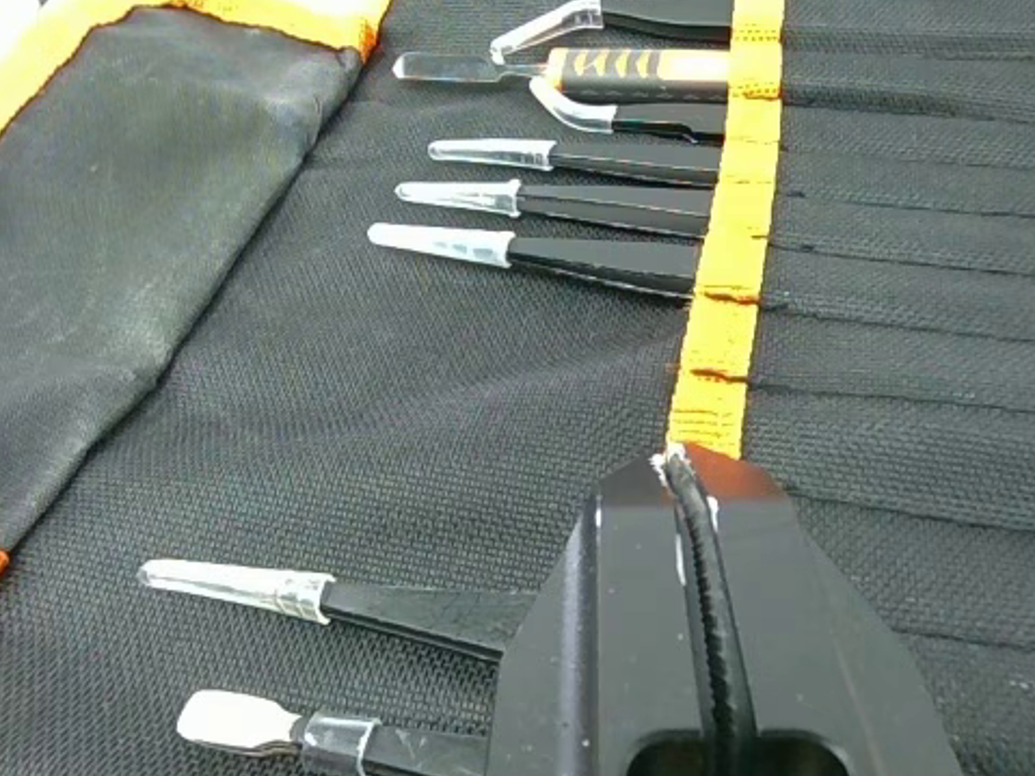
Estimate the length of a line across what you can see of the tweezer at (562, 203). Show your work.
True size ~ 5.7 cm
Endpoints: (396, 192), (706, 214)
Apparent size = sqrt((706 - 396)**2 + (214 - 192)**2) = 311 px
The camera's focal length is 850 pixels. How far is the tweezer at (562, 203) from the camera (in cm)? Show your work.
Depth = focal length * true size / apparent size = 850 * 5.7 / 311 = 15.6 cm
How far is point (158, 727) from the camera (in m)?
0.097
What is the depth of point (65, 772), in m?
0.093
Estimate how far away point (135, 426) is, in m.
0.128
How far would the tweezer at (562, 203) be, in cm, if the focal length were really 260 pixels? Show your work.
Depth = focal length * true size / apparent size = 260 * 5.7 / 311 = 4.8 cm
